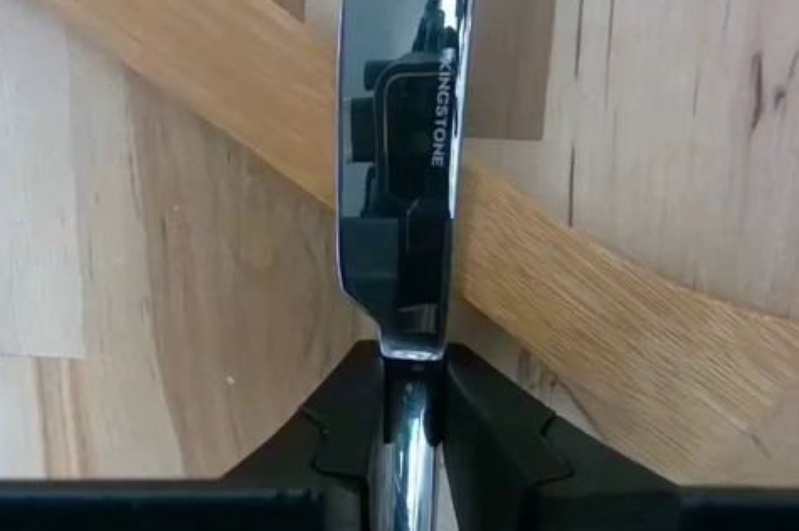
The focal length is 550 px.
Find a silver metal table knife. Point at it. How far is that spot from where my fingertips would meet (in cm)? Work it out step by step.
Where the fingertips would meet: pixel (410, 378), depth ≈ 11.0 cm
Silver metal table knife: pixel (407, 12), depth ≈ 8.0 cm
Forward = object depth − fingertip depth = 8.0 − 11.0 = -3.0 cm
Right of the fingertips ≈ -0.3 cm
Down from the fingertips ≈ -5.9 cm
Distance = √(forward² + right² + down²) = √((-3.0)² + (-0.3)² + (-5.9)²) = 6.6 cm
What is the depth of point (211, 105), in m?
0.094
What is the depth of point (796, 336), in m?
0.103
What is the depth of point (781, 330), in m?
0.102
